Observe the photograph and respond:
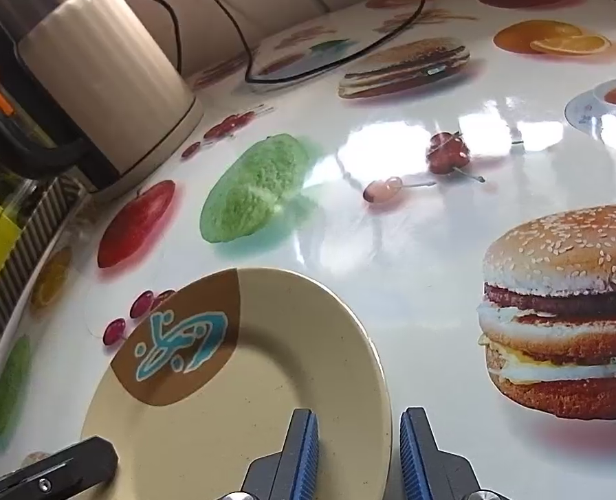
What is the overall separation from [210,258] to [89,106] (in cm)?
20.2

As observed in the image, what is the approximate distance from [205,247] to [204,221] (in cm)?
2.5

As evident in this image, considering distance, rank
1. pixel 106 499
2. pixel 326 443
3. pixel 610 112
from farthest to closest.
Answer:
pixel 610 112 > pixel 106 499 > pixel 326 443

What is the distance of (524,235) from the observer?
0.475 feet

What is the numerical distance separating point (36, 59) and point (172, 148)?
0.505 ft

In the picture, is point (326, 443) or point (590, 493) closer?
point (590, 493)

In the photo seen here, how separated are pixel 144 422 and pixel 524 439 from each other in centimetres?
15.3

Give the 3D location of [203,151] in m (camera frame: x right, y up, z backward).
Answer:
(-0.084, 0.080, -0.327)

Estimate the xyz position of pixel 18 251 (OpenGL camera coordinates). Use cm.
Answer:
(-32.6, 1.2, -39.6)

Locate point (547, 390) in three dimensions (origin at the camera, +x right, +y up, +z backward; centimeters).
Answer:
(7.2, -4.1, -10.7)

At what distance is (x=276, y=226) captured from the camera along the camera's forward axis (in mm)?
217

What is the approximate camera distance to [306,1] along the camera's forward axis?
458 mm

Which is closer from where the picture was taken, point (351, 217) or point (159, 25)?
point (351, 217)

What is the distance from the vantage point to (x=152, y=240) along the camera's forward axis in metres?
0.275

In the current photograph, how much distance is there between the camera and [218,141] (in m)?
0.325

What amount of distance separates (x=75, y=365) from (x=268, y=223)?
0.157 m

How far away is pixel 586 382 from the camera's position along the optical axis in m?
0.102

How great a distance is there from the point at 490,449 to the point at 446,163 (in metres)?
0.131

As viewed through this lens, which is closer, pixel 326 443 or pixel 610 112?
pixel 326 443

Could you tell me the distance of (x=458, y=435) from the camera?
112 mm

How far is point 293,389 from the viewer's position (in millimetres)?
140

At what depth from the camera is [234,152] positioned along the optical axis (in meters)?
0.297

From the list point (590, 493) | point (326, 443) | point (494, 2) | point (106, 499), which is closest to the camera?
point (590, 493)
